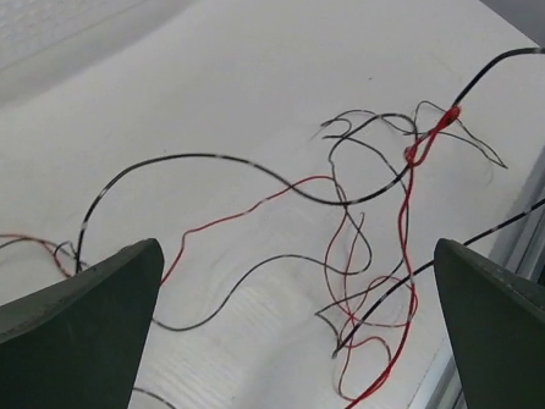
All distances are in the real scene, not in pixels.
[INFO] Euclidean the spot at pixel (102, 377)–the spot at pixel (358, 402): 25.8 centimetres
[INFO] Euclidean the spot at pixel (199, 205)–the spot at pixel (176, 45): 15.5 centimetres
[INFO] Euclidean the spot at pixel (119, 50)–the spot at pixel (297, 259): 22.9 centimetres
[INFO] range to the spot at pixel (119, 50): 40.6 centimetres
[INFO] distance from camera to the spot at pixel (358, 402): 32.8 centimetres
